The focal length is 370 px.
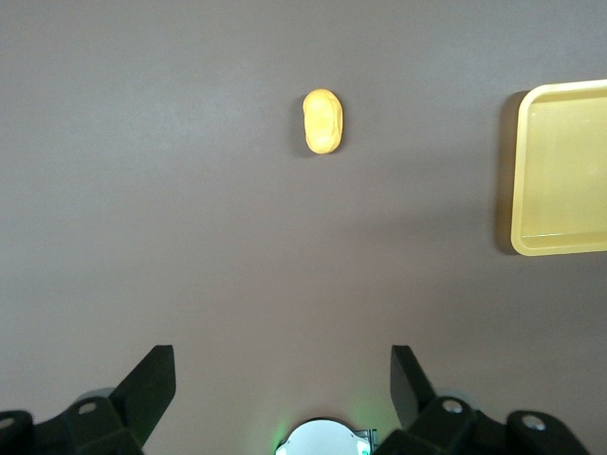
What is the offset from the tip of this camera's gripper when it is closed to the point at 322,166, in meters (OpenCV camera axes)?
(0.037, -0.166, 0.424)

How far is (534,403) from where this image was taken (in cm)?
68.2

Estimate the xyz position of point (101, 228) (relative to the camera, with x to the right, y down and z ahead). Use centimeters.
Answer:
(-35.4, -0.4, 62.9)

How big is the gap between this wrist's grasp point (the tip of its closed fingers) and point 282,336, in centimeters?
52.1

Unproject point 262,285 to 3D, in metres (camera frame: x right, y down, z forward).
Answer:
(-0.077, 0.095, 0.645)

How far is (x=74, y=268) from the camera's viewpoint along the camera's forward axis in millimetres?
651

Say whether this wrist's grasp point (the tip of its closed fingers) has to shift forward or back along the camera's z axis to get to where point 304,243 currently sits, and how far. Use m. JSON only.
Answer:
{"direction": "forward", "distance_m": 0.458}

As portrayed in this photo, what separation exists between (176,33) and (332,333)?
0.55 m

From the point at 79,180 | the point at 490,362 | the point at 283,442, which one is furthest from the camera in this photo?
the point at 283,442

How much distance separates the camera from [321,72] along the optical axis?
1.814ft

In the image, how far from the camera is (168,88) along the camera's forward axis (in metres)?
0.57

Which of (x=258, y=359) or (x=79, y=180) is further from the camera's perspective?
(x=258, y=359)

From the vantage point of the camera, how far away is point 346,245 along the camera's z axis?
62.0 centimetres

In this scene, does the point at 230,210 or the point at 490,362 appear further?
the point at 490,362

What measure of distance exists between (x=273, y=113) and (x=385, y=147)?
18.3 centimetres

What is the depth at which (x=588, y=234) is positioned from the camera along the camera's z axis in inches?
23.42

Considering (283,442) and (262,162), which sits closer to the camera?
(262,162)

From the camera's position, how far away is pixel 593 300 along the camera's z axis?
2.056 feet

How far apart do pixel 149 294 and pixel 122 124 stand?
0.29m

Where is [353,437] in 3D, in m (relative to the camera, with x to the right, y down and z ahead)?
(0.090, 0.394, 0.697)

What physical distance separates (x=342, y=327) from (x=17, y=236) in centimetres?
59.5

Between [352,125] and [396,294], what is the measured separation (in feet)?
0.97

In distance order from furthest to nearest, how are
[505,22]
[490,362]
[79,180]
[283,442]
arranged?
[283,442]
[490,362]
[79,180]
[505,22]

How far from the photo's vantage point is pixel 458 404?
10.4cm

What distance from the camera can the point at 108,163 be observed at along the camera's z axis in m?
0.60

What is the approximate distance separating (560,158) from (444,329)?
336 millimetres

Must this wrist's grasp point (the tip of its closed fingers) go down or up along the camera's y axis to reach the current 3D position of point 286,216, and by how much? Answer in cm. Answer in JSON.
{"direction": "up", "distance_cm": 8.7}
